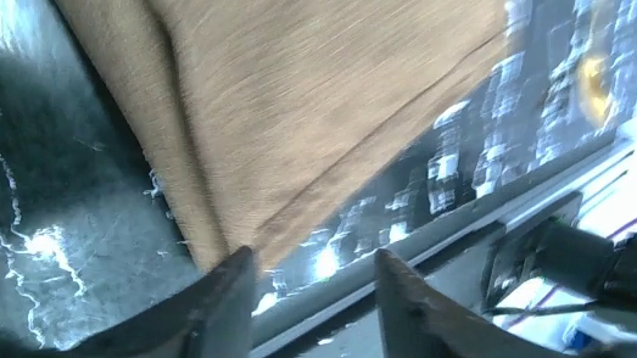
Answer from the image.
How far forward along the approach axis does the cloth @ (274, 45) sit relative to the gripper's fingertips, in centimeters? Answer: 7.9 cm
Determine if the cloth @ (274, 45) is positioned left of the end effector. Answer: Yes
